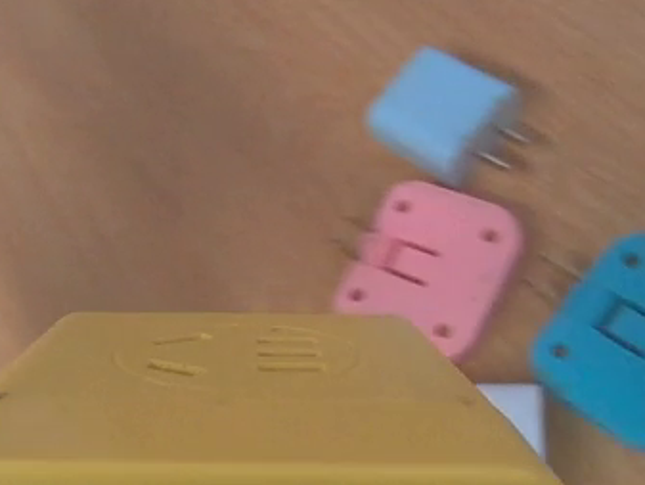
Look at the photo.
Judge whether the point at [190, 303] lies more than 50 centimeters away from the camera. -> No.
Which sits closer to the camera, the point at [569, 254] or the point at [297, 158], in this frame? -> The point at [569, 254].
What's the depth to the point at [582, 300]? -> Approx. 27 centimeters.
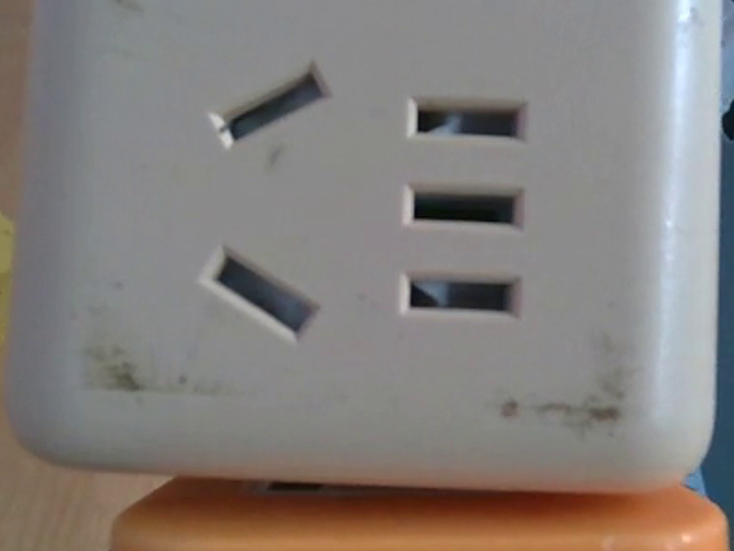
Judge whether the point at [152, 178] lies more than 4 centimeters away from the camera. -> Yes.
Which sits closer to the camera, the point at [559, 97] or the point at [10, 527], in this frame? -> The point at [559, 97].
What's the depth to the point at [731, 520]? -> Approx. 44 centimeters.
